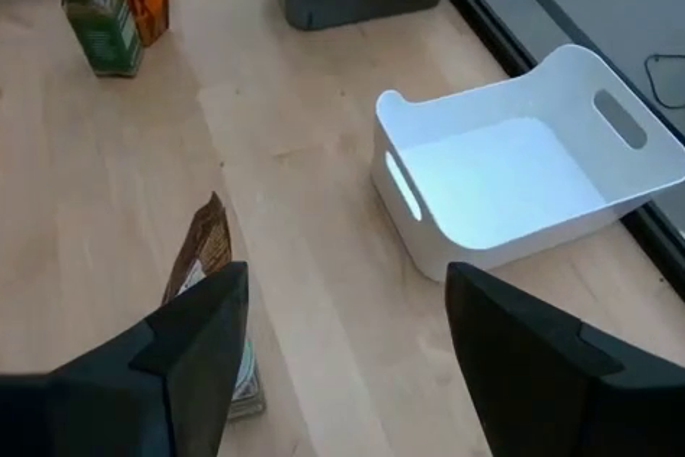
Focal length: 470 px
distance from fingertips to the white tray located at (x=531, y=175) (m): 0.349
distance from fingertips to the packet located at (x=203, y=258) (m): 0.161
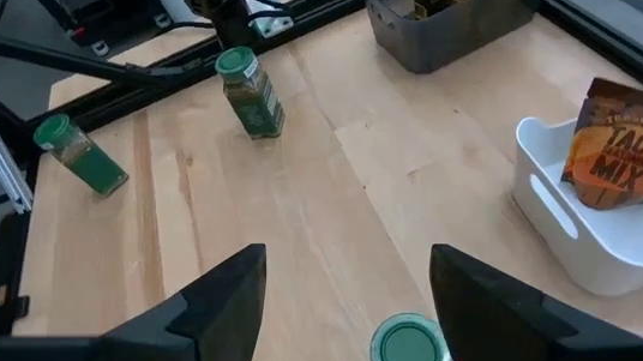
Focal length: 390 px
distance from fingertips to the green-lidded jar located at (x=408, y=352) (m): 0.135
